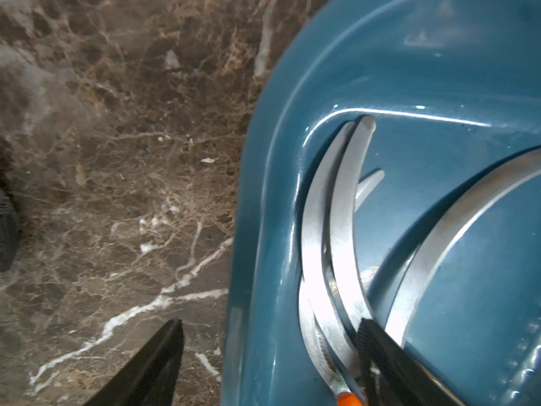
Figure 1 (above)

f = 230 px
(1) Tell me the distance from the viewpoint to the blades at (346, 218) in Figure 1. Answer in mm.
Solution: 126 millimetres
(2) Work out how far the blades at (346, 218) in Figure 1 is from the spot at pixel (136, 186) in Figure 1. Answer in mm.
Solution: 124 millimetres
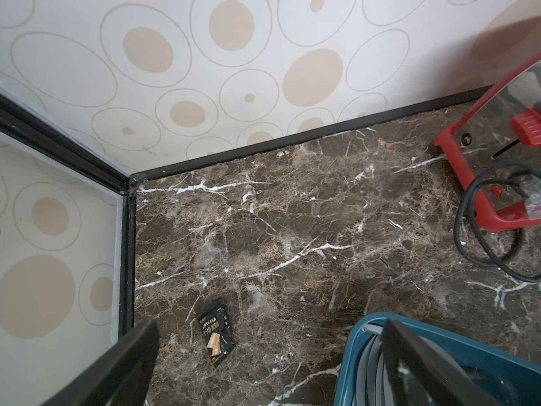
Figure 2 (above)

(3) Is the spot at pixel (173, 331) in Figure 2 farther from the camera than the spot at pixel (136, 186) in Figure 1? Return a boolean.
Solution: true
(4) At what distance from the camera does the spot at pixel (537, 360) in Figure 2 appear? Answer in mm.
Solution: 311 millimetres
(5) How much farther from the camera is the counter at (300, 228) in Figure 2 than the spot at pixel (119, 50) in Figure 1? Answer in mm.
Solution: 292 millimetres
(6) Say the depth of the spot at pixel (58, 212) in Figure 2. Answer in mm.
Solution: 375 millimetres
